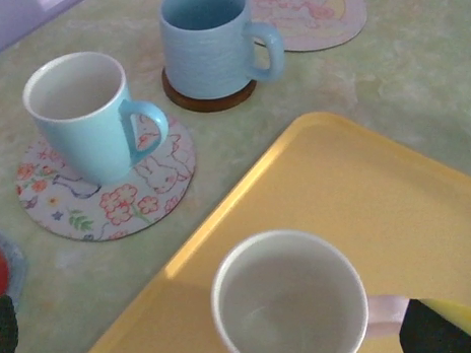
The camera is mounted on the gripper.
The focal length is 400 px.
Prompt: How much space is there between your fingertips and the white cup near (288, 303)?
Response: 0.220 m

